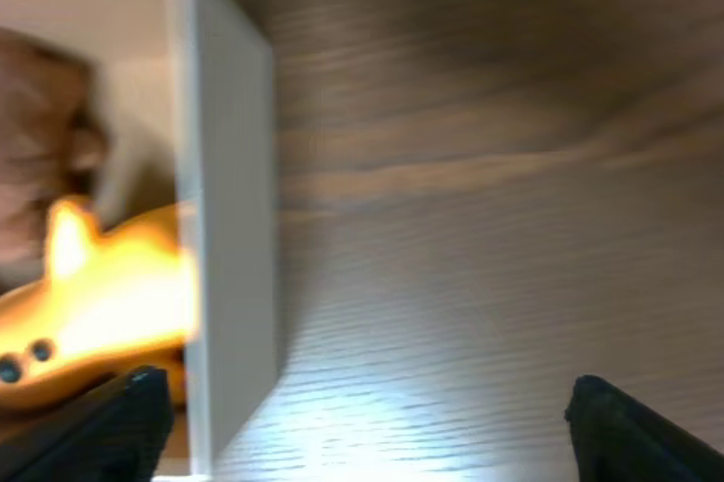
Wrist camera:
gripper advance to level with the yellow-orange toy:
0.108 meters
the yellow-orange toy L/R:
left
